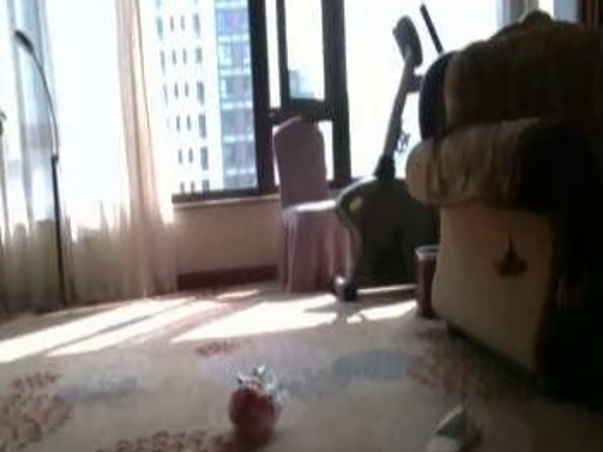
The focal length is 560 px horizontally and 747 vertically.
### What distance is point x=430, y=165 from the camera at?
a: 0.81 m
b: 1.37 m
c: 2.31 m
c

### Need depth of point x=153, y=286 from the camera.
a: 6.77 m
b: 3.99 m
b

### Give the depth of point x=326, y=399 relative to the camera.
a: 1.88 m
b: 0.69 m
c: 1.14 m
a

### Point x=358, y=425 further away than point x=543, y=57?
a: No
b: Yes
a

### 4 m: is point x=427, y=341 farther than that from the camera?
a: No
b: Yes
a

